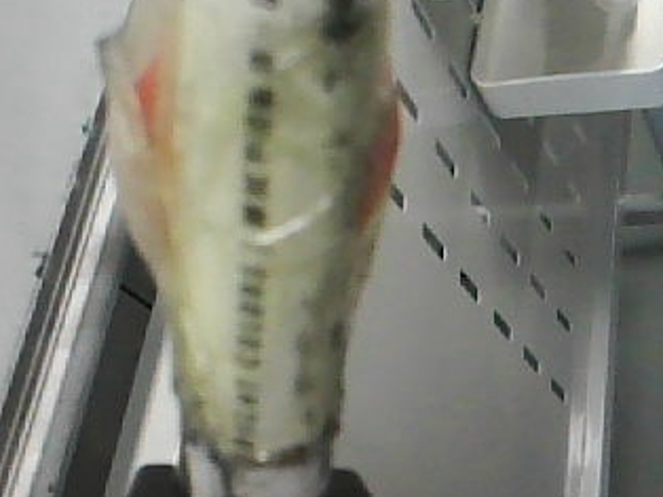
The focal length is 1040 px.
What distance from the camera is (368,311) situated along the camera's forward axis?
373mm

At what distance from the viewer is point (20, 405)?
8.17 inches

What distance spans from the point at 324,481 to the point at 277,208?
3.1cm

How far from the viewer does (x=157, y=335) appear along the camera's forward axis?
0.252m

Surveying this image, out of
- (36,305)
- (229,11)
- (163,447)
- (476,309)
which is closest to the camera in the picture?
(229,11)

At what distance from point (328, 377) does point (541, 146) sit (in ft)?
1.624

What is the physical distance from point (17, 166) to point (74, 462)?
0.208ft

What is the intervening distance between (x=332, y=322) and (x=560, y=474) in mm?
501

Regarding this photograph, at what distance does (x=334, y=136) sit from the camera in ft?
0.262

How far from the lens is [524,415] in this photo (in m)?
0.519

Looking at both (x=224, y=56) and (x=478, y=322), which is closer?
(x=224, y=56)

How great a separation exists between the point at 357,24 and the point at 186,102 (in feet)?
0.046

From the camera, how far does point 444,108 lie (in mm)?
464

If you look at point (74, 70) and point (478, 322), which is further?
point (478, 322)

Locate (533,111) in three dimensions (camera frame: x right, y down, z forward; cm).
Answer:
(9.3, -6.4, 49.3)

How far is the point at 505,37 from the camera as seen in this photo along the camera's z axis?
1.652 ft

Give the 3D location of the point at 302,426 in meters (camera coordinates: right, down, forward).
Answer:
(-0.003, 0.016, 0.092)

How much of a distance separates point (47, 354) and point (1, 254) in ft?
0.078

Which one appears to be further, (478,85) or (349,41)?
(478,85)

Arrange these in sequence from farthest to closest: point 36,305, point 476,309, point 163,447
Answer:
1. point 476,309
2. point 163,447
3. point 36,305

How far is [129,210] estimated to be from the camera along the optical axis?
0.295 ft

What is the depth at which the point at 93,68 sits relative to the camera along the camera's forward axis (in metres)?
0.232

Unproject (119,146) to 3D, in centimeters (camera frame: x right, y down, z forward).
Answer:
(-1.8, -0.9, 8.9)
